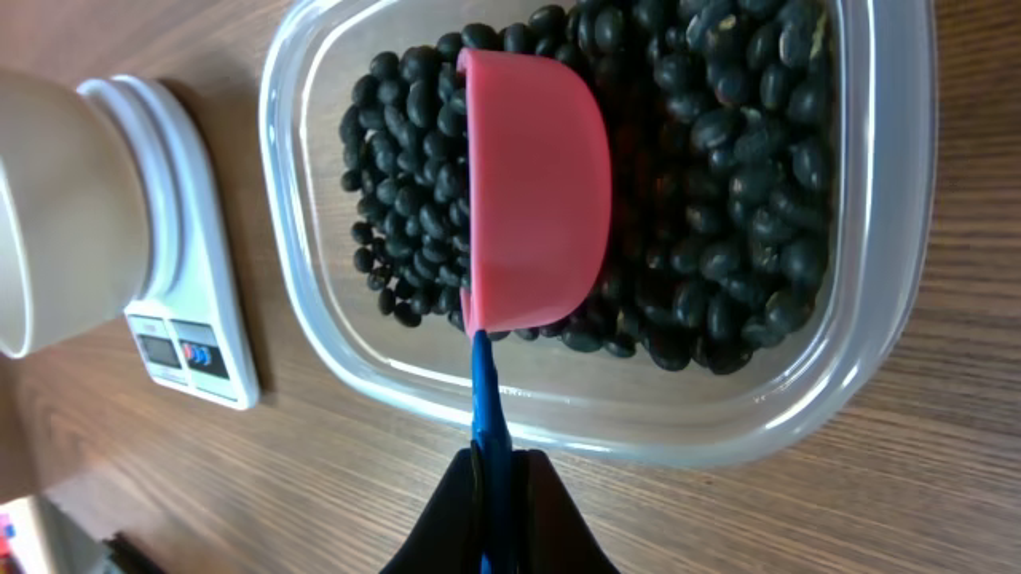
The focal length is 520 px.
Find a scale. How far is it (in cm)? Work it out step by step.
Pixel: (182, 313)
Edges: (132, 77), (202, 398)
Size in pixels = sqrt((202 - 132)**2 + (398 - 77)**2) = 329 px
Physical size ~ 21.6 cm
Distance = focal length * physical size / size in pixels = 520 * 21.6 / 329 = 34.1 cm
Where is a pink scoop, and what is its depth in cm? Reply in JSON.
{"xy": [536, 133], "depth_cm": 11.4}
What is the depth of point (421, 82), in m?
0.144
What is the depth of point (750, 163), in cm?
10.5
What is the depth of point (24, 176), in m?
0.239
